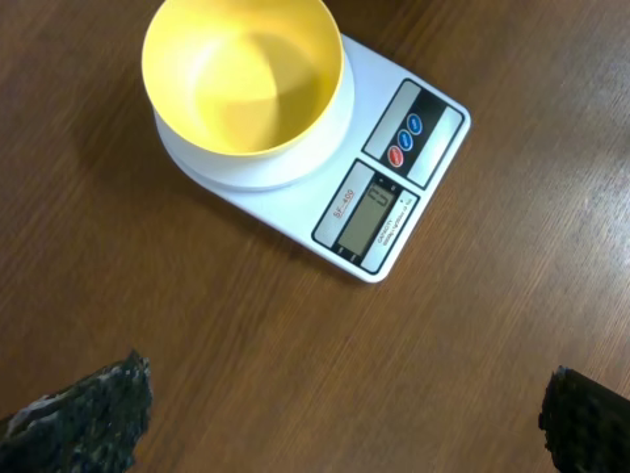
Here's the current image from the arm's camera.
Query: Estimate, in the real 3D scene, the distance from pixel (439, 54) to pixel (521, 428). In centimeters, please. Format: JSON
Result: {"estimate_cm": 29.9}
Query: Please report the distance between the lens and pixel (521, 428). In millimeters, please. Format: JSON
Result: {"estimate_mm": 301}
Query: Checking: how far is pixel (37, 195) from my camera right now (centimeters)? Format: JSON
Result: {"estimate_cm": 34.6}
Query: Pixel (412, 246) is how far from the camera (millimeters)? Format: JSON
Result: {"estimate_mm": 323}
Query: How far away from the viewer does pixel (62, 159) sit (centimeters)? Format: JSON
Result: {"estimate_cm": 34.8}
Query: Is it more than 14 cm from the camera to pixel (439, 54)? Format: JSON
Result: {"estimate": true}
